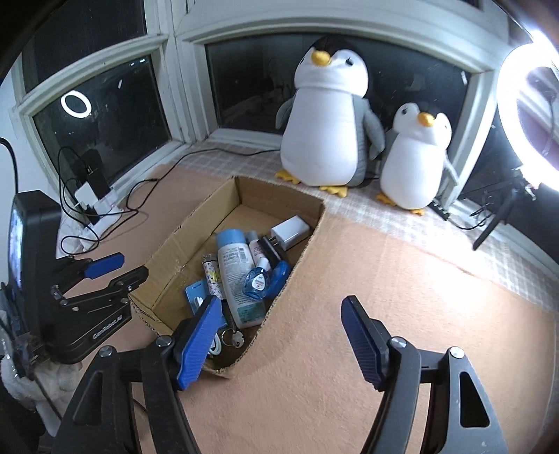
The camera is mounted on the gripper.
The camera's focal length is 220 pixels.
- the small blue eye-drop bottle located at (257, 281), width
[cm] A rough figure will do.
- about 3 cm
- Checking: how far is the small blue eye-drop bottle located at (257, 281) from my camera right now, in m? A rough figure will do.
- about 0.25 m
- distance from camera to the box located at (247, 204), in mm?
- about 381 mm
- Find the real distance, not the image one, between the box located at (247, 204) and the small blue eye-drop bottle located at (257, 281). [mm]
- about 178 mm
